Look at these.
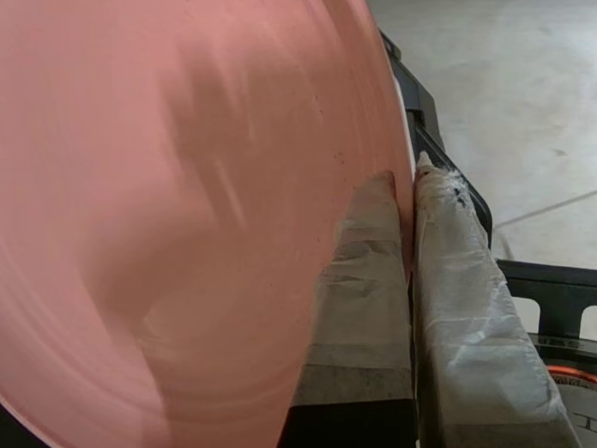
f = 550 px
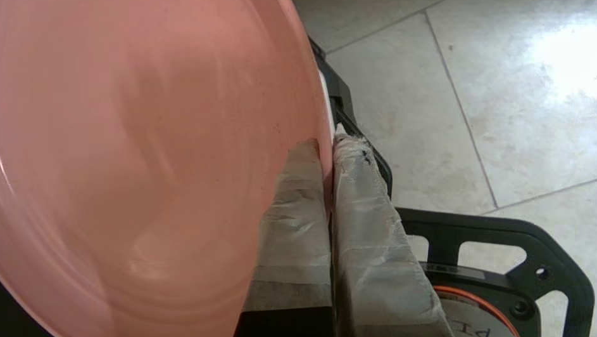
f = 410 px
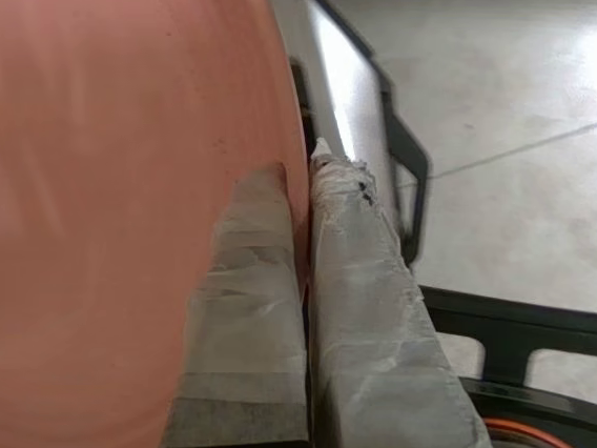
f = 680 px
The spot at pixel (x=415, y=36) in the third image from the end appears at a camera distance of 623 mm.
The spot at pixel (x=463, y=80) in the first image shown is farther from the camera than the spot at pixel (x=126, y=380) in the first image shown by 386 mm.
